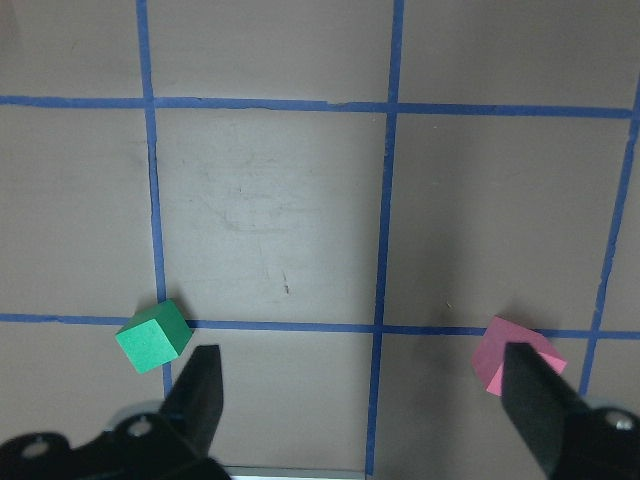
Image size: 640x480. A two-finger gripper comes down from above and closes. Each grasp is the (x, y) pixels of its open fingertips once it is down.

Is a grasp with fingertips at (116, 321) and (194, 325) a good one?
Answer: Yes

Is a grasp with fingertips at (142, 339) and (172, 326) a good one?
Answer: No

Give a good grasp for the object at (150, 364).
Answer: [[123, 306], [197, 346]]

